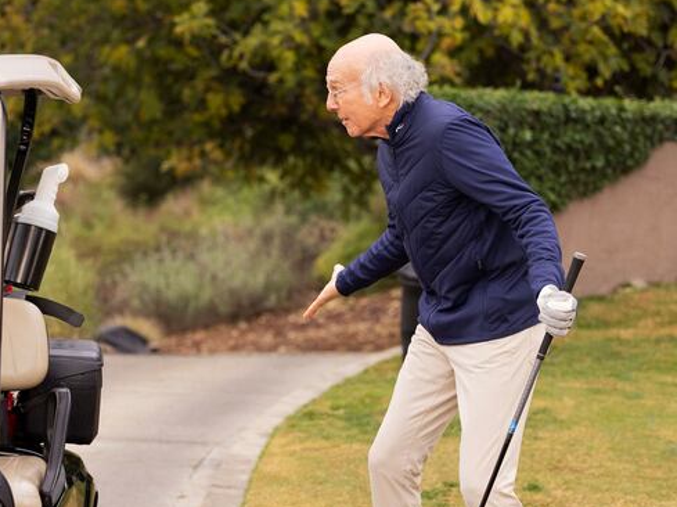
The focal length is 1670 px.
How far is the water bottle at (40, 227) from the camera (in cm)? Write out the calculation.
Opposite edges: (51, 164), (20, 289)
Actual span: about 39.7 cm
Apparent span = sqrt((51 - 20)^2 + (289 - 164)^2) = 129 px
Distance from the camera = focal length * actual span / apparent span = 1670 * 39.7 / 129 = 513.9 cm
